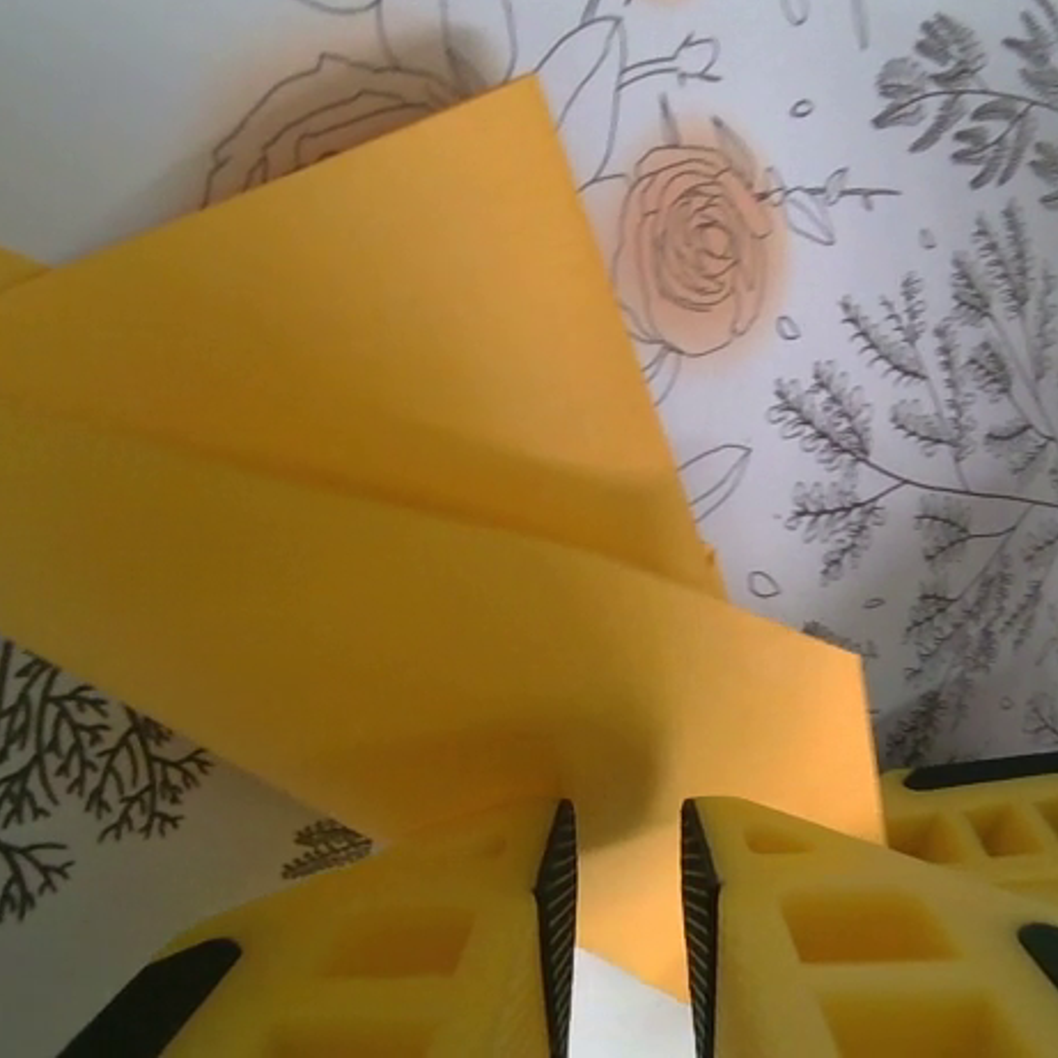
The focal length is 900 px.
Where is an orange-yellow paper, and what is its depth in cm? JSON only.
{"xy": [306, 467], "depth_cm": 8.3}
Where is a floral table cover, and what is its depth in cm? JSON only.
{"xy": [967, 237], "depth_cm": 15.4}
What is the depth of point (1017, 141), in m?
0.161
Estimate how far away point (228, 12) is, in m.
0.076
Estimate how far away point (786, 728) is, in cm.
11.5
